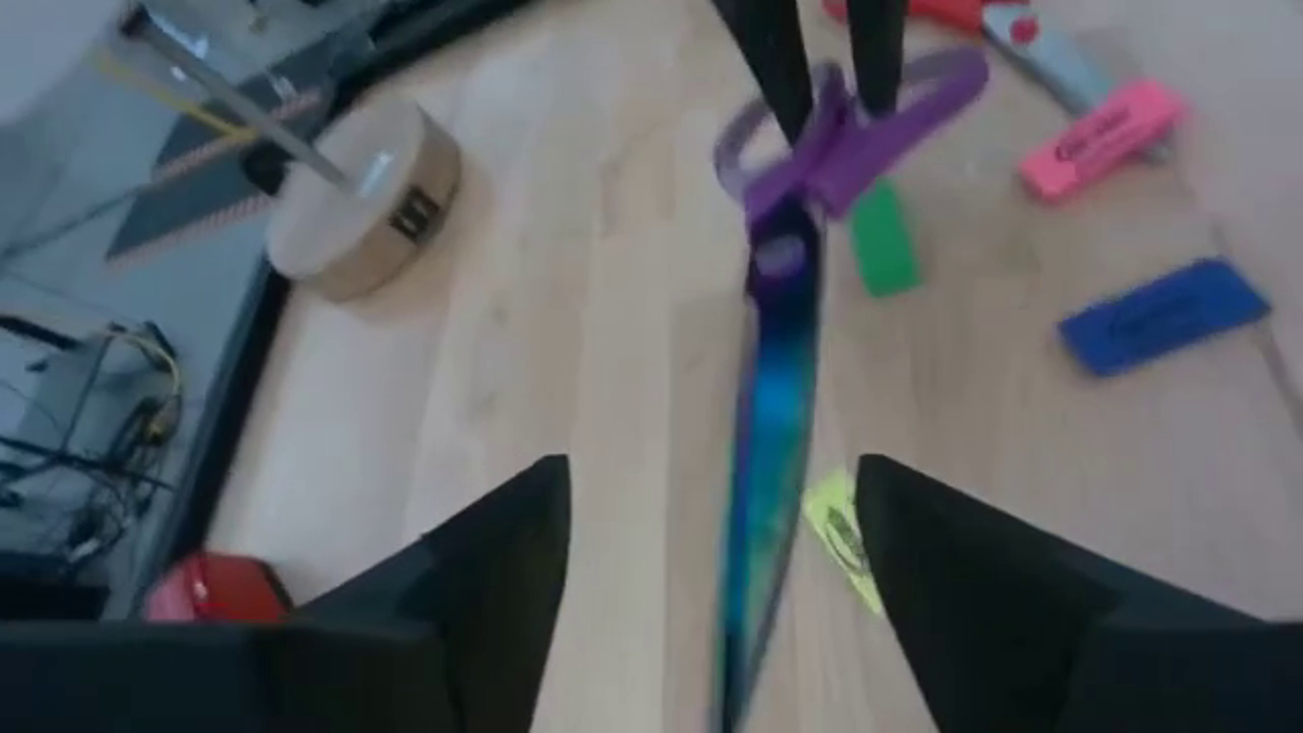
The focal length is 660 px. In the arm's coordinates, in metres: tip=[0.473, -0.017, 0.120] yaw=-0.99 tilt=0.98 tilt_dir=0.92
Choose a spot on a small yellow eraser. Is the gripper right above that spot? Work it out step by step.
Small yellow eraser: pixel (829, 497)
Where the gripper would land: (866, 619)
Error right in the picture: about -0.005 m
Error up in the picture: about 0.037 m
Picture right, in the arm's axes = (cos(yaw), sin(yaw)) = (cos(-0.99), sin(-0.99)) = (0.549, -0.836)
Picture up, in the arm's axes = (-sin(yaw), cos(yaw)) = (0.836, 0.549)
Move = error right * picture right + error up * picture up = -0.005 * (0.549, -0.836) + 0.037 * (0.836, 0.549) = (0.028, 0.024) m
Goal = tip + move = (0.473, -0.017) + (0.028, 0.024) = (0.501, 0.007) m
Distance to move = sqrt(0.028^2 + 0.024^2) = 0.037 m
Lined up (within 0.02 m)? 0.037 >= 0.02, so no
